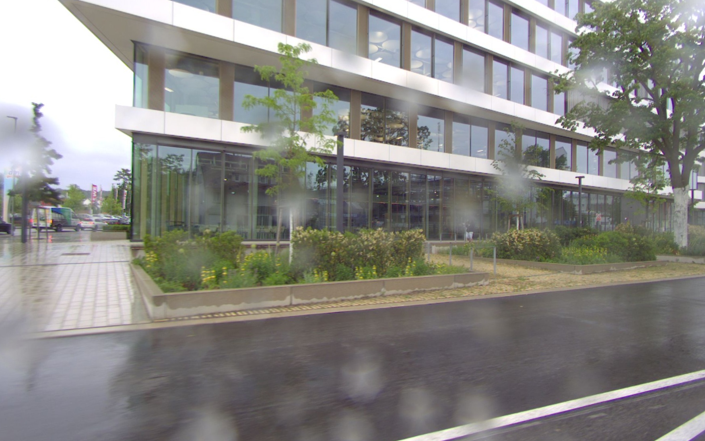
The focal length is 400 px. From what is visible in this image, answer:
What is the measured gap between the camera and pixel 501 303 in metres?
14.8

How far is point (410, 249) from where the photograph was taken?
10.9 metres

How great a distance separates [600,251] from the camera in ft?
43.7

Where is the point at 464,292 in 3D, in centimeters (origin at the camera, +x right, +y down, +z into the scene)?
(234, 144, 829)

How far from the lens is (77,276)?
8.37 m

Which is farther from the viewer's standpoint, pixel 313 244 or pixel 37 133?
pixel 37 133

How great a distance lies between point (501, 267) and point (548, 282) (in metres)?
2.68

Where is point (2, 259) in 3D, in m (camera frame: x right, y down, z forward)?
(-8.91, 0.95, 10.08)

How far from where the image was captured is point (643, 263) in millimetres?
13964

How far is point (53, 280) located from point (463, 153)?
1059 inches

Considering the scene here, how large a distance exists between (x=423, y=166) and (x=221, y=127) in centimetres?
1462

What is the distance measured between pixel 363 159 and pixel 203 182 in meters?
35.9

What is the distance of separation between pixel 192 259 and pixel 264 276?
2.68 m

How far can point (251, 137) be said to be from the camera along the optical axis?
21.5 metres

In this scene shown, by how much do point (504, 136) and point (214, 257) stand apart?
1430 cm

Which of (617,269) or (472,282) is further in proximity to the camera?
(617,269)

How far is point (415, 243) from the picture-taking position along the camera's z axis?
35.6 ft

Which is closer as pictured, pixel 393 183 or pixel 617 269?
pixel 617 269

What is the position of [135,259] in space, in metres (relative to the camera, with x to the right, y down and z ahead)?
(-5.72, 0.99, 10.44)

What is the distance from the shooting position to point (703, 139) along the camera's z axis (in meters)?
18.6

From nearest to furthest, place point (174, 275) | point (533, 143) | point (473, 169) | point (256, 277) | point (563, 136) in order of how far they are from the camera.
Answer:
point (256, 277) < point (174, 275) < point (533, 143) < point (473, 169) < point (563, 136)

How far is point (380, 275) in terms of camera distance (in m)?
9.19

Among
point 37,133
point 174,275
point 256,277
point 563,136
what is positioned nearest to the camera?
point 256,277
